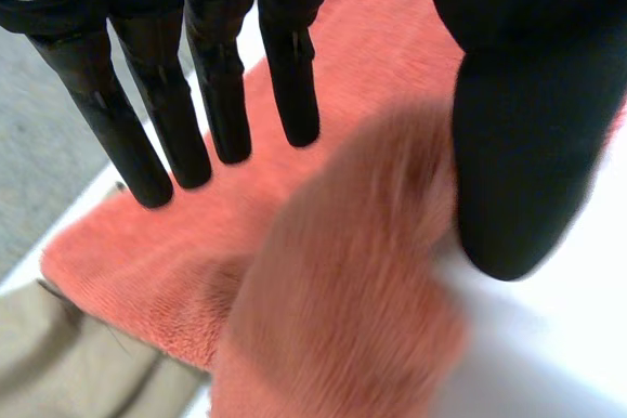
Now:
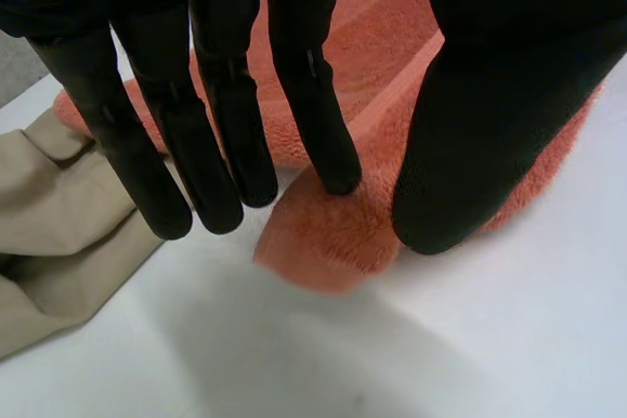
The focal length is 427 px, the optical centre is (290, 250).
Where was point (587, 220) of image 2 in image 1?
out of view
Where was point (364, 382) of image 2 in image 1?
out of view
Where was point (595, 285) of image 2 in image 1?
out of view
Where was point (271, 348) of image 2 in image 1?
out of view
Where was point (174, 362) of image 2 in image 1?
out of view
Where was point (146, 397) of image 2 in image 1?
out of view
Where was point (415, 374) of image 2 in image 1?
out of view
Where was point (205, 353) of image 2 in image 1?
out of view
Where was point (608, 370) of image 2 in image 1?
out of view
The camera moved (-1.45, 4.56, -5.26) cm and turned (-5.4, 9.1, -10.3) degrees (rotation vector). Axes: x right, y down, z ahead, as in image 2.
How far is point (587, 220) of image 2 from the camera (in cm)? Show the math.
Match in image 1: out of view, so can't triangulate
Estimated depth ~ 17.1 cm
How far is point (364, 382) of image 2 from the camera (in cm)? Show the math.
Match in image 1: out of view, so can't triangulate
Estimated depth ~ 16.6 cm
